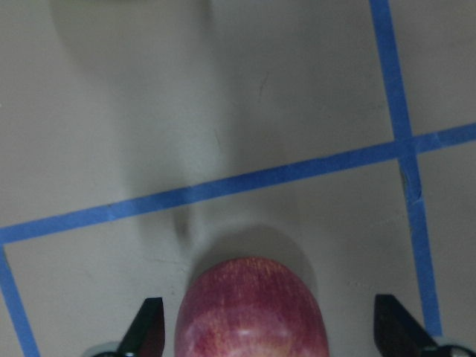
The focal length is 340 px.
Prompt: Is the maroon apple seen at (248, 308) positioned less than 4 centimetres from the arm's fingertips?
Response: Yes.

